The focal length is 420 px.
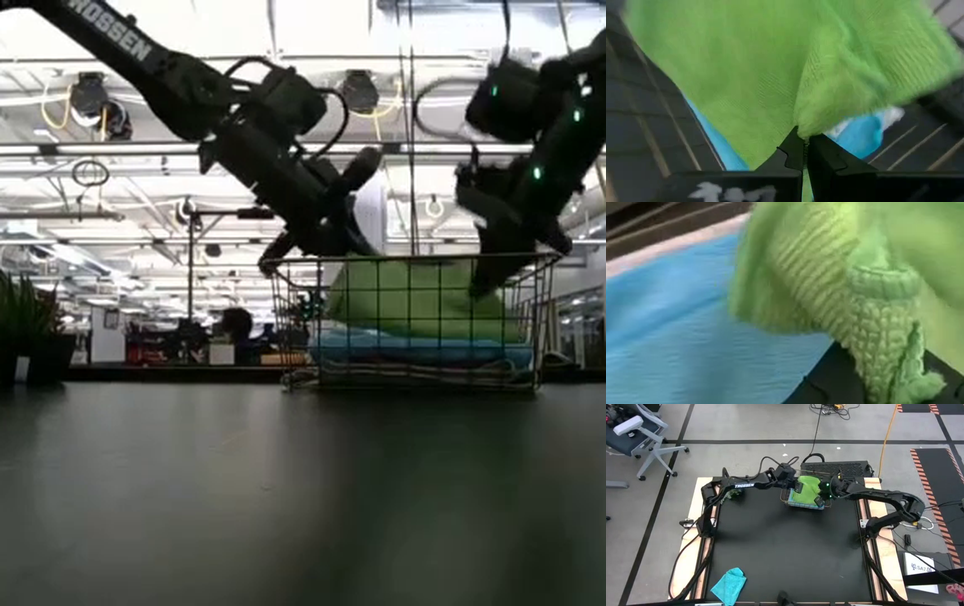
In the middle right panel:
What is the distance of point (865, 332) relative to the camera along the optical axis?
85mm

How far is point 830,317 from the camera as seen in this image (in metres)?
0.094

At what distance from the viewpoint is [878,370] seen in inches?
3.25

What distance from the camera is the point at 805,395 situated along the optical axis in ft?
0.229

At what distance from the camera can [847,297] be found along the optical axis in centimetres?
9.0

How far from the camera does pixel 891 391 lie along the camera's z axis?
8.1 centimetres

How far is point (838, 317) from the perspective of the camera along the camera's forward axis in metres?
0.093

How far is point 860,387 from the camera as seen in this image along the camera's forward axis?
0.236 feet

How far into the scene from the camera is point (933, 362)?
8.1 cm

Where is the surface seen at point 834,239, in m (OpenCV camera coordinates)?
(0.012, -0.015, 0.096)
